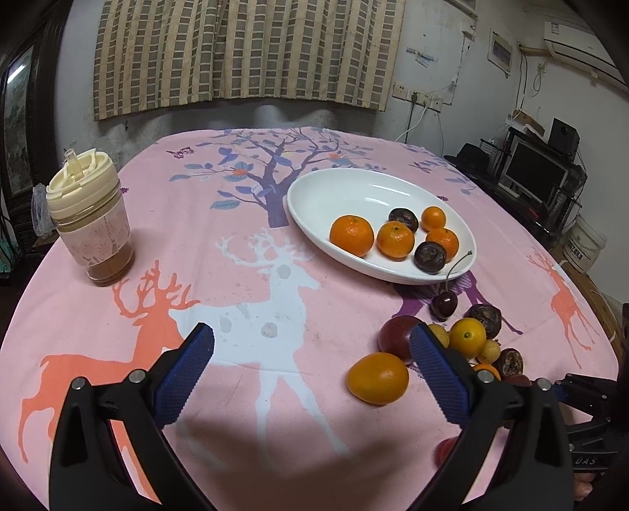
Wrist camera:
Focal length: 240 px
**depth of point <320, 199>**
Depth: 33.5cm.

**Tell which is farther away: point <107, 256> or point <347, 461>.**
That would be point <107, 256>.

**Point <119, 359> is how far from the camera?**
Around 13.3cm.

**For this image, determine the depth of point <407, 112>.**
107.0cm or so.

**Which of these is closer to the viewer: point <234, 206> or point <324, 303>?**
point <324, 303>

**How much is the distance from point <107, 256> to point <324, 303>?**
21.3cm or so.

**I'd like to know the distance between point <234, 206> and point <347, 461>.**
They're about 30.9cm apart.

